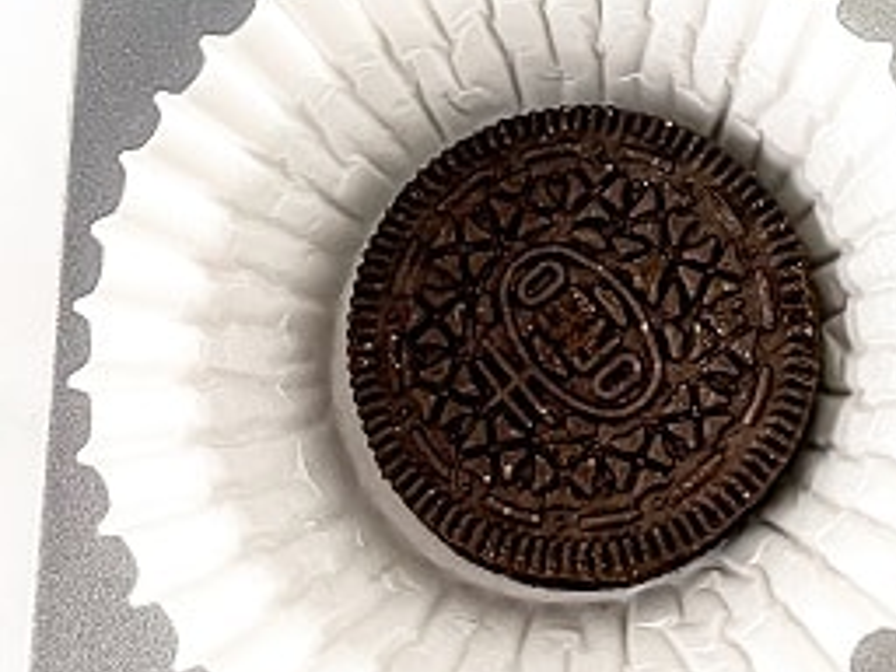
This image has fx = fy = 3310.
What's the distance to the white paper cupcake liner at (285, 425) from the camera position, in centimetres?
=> 30.0 centimetres.
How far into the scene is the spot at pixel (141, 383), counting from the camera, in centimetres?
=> 28.4 centimetres.
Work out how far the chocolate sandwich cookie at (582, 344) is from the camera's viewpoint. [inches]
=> 11.7 inches.
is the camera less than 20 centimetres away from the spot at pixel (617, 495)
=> No.
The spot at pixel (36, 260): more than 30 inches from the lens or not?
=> No.
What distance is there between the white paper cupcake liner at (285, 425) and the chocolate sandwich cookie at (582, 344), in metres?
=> 0.028 metres.
